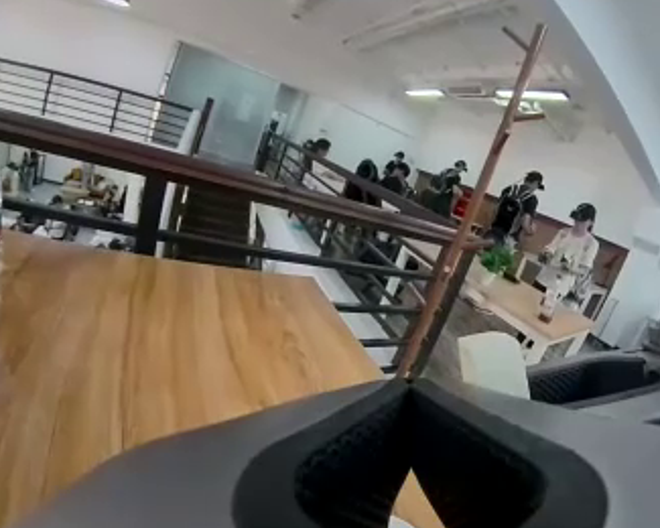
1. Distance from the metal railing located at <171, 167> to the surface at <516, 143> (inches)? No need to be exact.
200 inches
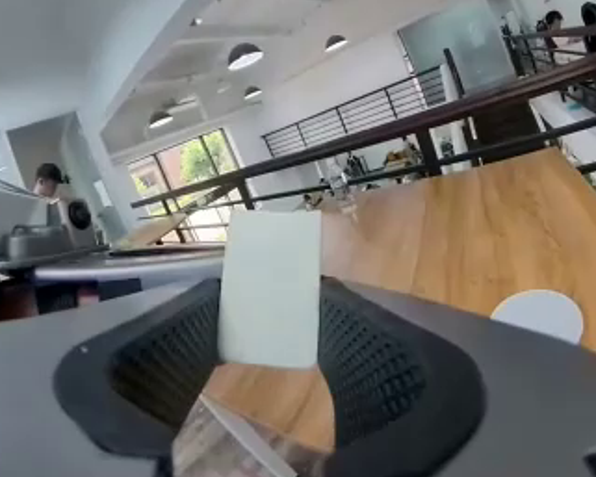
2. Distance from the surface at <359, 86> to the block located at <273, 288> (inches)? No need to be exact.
268 inches
